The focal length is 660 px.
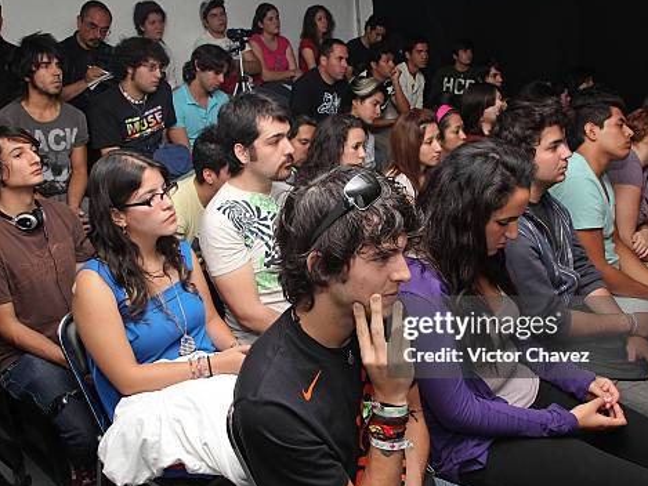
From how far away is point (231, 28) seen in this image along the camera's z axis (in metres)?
5.40

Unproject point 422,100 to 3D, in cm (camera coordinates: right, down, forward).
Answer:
(83, -121, 565)

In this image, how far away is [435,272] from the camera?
1.55 m

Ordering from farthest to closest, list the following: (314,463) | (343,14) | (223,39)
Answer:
(343,14) → (223,39) → (314,463)

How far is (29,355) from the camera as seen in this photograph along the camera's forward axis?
6.63 feet

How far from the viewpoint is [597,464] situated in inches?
57.0

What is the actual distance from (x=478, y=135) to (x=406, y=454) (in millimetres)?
2572

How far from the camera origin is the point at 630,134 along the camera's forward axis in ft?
8.38

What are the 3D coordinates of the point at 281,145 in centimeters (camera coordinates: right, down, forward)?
(-15, -34, 232)

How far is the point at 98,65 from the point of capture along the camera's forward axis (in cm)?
423

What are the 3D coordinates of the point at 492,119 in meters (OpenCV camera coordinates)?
(0.91, -0.67, 3.60)

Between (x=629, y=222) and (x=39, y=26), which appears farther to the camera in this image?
(x=39, y=26)

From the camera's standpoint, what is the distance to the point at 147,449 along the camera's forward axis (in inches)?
60.1

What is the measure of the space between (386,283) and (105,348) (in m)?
0.81

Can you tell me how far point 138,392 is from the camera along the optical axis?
1.66 meters

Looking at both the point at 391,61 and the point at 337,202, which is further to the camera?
the point at 391,61

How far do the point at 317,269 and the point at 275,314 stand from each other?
0.97 m

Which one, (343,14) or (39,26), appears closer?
(39,26)

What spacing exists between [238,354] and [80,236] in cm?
91

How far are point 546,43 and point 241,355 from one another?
186 inches

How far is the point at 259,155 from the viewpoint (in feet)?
7.49

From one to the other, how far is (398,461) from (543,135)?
1459 millimetres

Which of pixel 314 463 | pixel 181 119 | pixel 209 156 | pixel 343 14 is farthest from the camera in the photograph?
pixel 343 14
